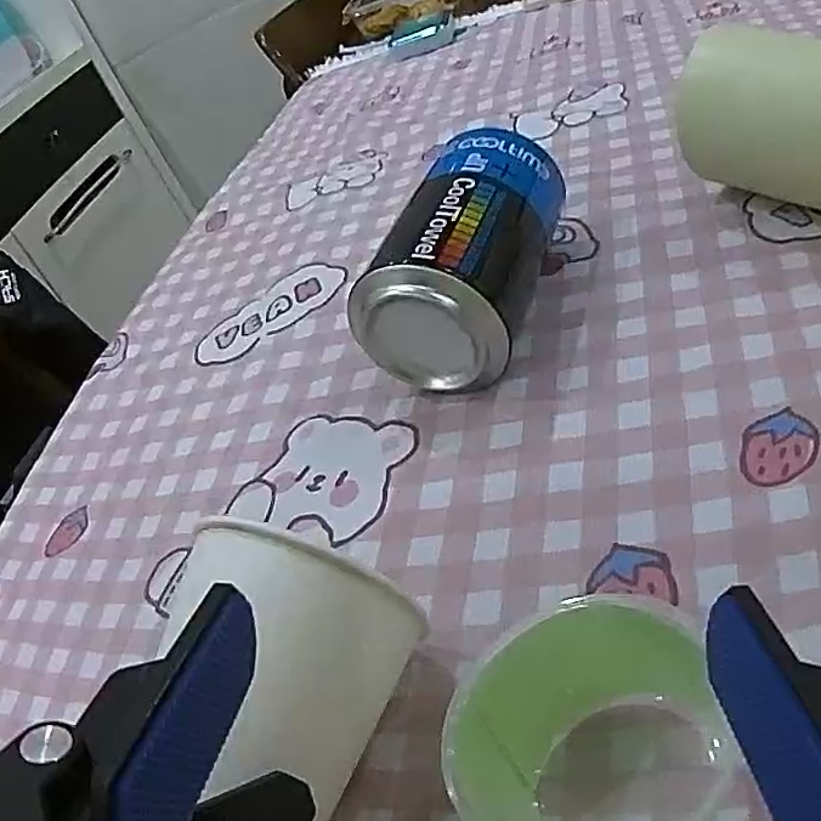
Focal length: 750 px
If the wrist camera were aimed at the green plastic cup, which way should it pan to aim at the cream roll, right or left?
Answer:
right
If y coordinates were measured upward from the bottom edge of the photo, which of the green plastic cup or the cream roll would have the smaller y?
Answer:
the green plastic cup
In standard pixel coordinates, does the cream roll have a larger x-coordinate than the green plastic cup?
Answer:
yes
